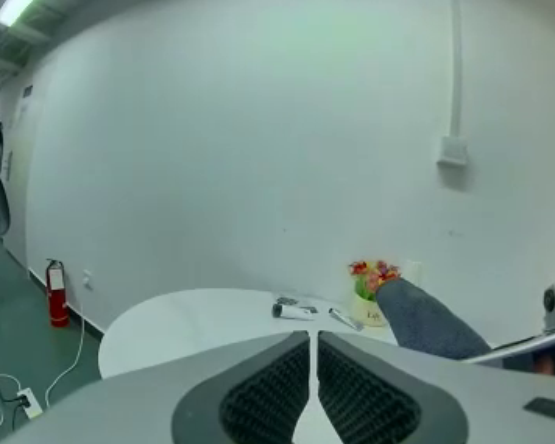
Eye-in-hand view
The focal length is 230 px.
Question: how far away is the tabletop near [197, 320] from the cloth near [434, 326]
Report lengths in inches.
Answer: 22.6 inches

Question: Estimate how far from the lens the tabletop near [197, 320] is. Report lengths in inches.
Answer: 23.1 inches

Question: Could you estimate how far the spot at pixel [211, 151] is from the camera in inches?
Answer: 37.2 inches

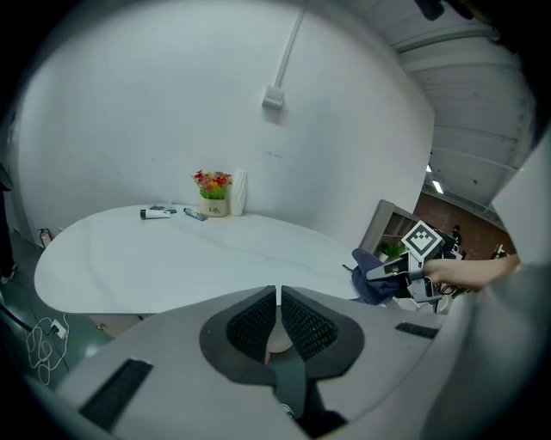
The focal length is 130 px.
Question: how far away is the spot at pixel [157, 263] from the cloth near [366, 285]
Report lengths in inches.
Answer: 20.8 inches

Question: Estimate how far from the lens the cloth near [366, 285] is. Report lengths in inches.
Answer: 11.0 inches

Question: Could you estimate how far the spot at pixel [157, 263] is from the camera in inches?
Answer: 9.6 inches

